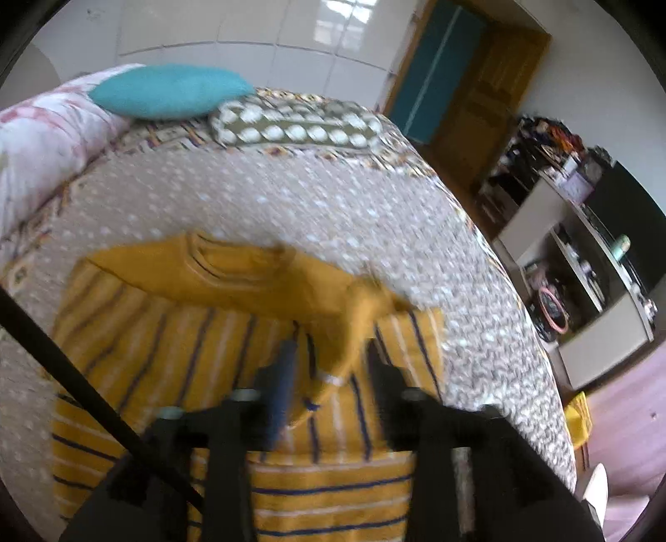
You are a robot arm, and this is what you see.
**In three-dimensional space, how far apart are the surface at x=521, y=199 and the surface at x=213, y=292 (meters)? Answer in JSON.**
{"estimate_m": 2.157}

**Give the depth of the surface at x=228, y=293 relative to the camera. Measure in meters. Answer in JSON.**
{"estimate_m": 0.253}

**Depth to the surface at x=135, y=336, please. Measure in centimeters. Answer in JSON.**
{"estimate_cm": 19.3}

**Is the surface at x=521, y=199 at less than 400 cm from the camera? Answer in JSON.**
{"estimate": true}

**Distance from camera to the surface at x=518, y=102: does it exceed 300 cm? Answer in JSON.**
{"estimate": false}

